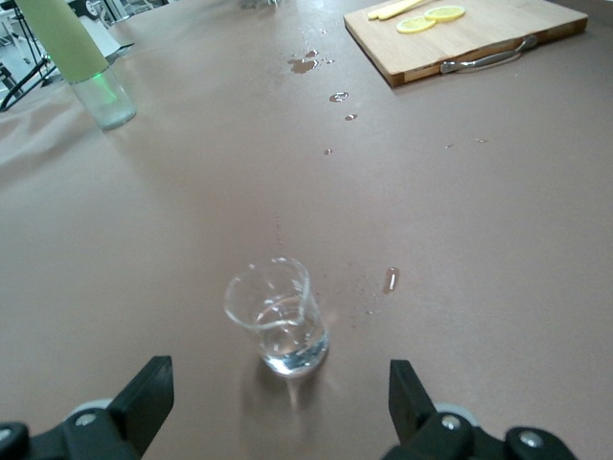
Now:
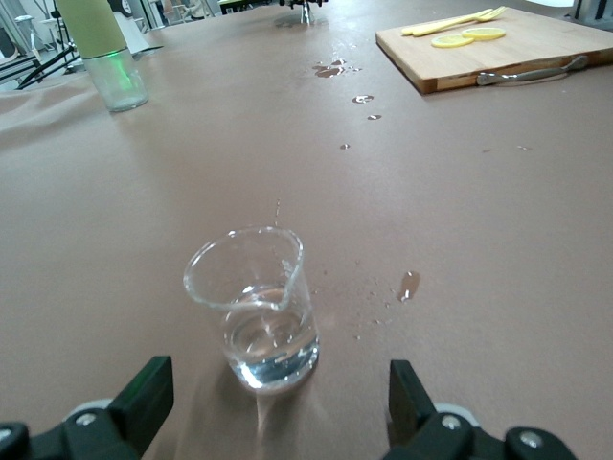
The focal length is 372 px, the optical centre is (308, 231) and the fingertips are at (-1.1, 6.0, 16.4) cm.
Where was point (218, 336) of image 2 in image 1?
[254, 343]
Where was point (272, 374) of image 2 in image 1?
[296, 363]
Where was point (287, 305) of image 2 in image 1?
[303, 320]
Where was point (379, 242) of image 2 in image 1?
[365, 244]
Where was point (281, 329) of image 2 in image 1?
[298, 330]
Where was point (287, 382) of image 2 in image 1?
[308, 367]
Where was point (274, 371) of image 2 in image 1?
[297, 360]
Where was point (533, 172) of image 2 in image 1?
[488, 164]
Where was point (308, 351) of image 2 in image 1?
[320, 342]
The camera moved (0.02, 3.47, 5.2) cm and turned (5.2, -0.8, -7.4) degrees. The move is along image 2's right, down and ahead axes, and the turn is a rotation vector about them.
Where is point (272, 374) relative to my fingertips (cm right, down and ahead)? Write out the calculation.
Match in image 1: (296, 363)
Lens distortion: small
With the camera's turn undone = (296, 363) rotated by (-5.2, 0.8, 7.4) degrees = (281, 400)
Disparity in y = 400 - 374 = 26 px
Pixels from centre = 400 - 231 = 169 px
Depth = (focal length * move down - pixels from centre * move ahead) / disparity = (372 * 3.47 - 169 * 5.2) / 26 = (1290.84 - 878.8) / 26 = 412.04 / 26 = 15.8 cm
Right of the camera = (x - centre x) * depth / focal length = (272 - 308) * 15.8 / 372 = -1.5 cm
Down from the camera = (y - centre y) * depth / focal length = (374 - 231) * 15.8 / 372 = 6.1 cm
Offset = (right, down, depth) - fingertips = (-1.5, 6.1, 15.8) - (-1.1, 6.0, 16.4) = (-0.4, 0.1, -0.6) cm
Between the fingers? yes
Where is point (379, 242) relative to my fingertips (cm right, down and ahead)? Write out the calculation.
Match in image 1: (365, 244)
Lens distortion: small
With the camera's turn undone = (365, 244) rotated by (-5.2, 0.8, 7.4) degrees = (366, 286)
Disparity in y = 286 - 242 = 44 px
Pixels from centre = 286 - 231 = 55 px
Depth = (focal length * move down - pixels from centre * move ahead) / disparity = (372 * 3.47 - 55 * 5.2) / 44 = (1290.84 - 286) / 44 = 1004.84 / 44 = 22.8 cm
Right of the camera = (x - centre x) * depth / focal length = (379 - 308) * 22.8 / 372 = 4.4 cm
Down from the camera = (y - centre y) * depth / focal length = (242 - 231) * 22.8 / 372 = 0.7 cm
Offset = (right, down, depth) - fingertips = (4.4, 0.7, 22.8) - (-1.1, 6.0, 16.4) = (5.5, -5.3, 6.4) cm
Between the fingers? no
